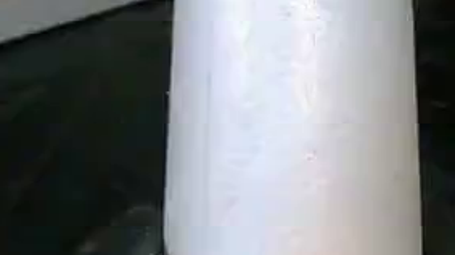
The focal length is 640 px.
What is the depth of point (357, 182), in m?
0.09
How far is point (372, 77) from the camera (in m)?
0.09
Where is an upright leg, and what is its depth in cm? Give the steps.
Location: (295, 143)
Edges: (168, 174), (418, 174)
Size in the image = 418 - 168 = 250 px
True size ≈ 3.7 cm
Depth = focal length * true size / size in the image = 640 * 3.7 / 250 = 9.5 cm
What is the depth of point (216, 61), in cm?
9.4
